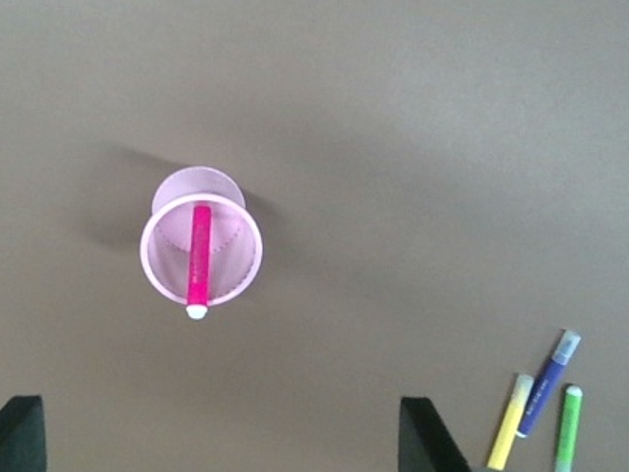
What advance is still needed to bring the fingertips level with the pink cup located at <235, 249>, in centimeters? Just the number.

36.5

